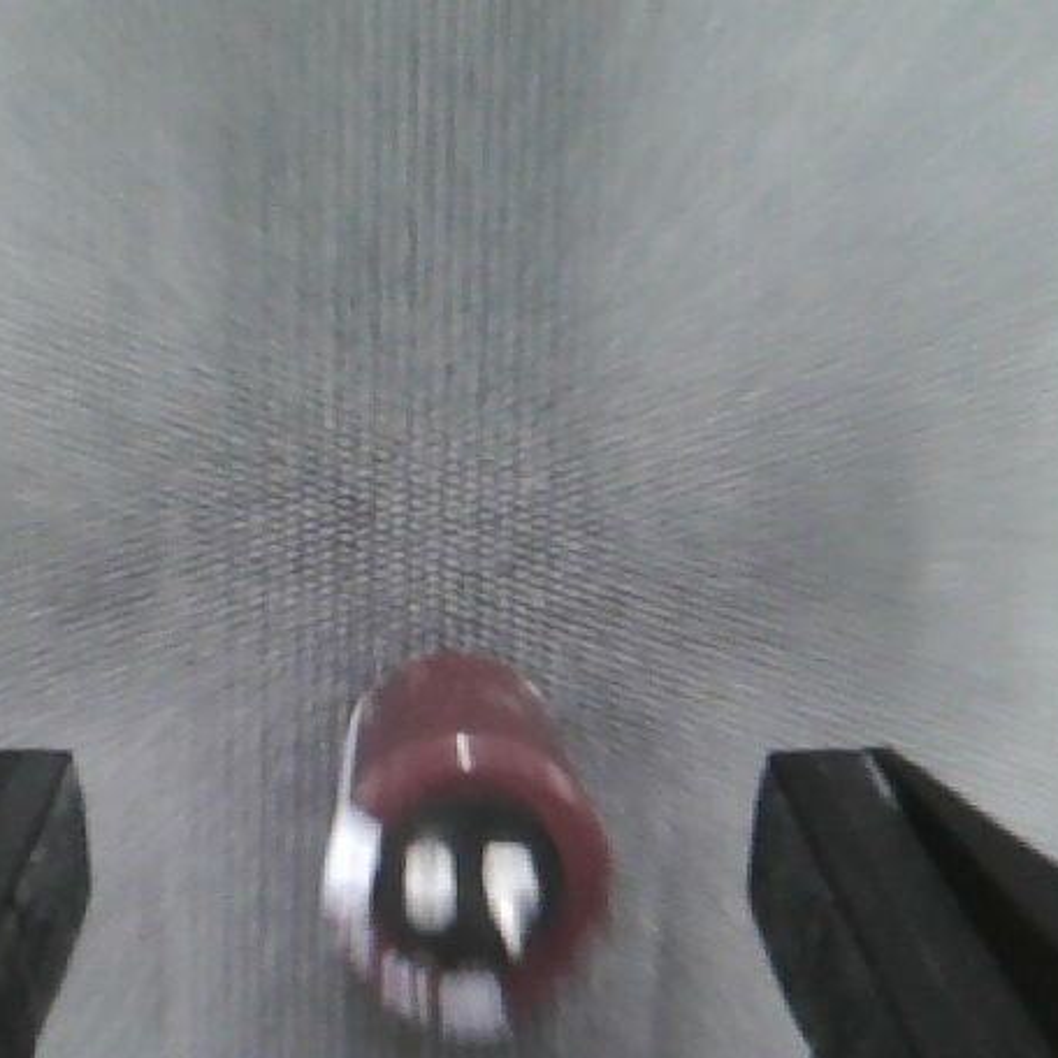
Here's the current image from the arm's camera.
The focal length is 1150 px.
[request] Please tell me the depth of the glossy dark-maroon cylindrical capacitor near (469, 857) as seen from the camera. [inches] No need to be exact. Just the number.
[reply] 5
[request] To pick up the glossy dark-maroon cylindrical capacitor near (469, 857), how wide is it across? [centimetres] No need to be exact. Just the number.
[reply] 3
